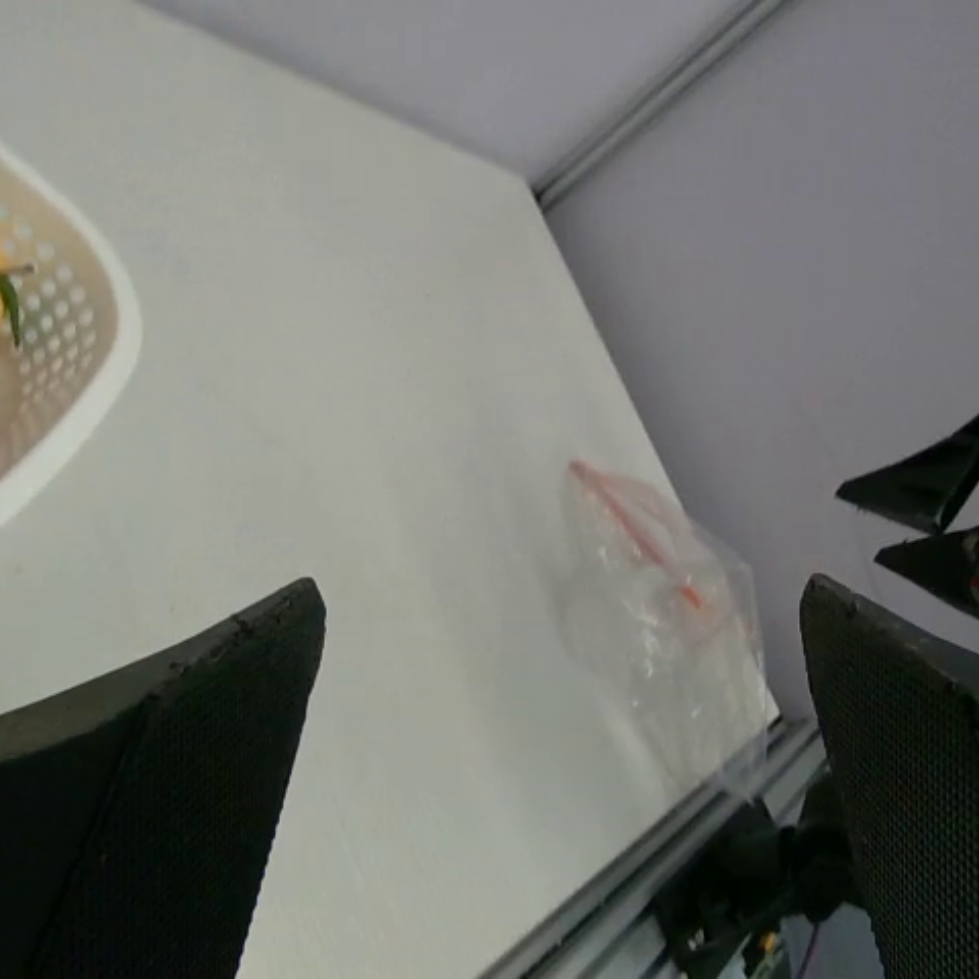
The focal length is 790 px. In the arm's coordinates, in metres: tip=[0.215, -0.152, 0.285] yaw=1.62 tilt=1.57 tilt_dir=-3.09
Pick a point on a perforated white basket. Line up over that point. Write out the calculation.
Perforated white basket: pixel (33, 402)
Going straight down, the gripper lands at: (23, 856)
Gap right in the picture ≈ -0.075 m
Gap up in the picture ≈ 0.173 m
Picture right, in the arm's axes = (cos(yaw), sin(yaw)) = (cos(1.62), sin(1.62)) = (-0.049, 0.999)
Picture up, in the arm's axes = (-sin(yaw), cos(yaw)) = (-0.999, -0.049)
Move = gap right × picture right + gap up × picture up = -0.075 × (-0.049, 0.999) + 0.173 × (-0.999, -0.049) = (-0.169, -0.083) m
New position = tip + move = (0.215, -0.152) + (-0.169, -0.083) = (0.046, -0.235) m
Length of the move = √((-0.169)² + (-0.083)²) = 0.188 m
Lined up to begin with (within 0.02 m)? 0.188 ≥ 0.02, so no
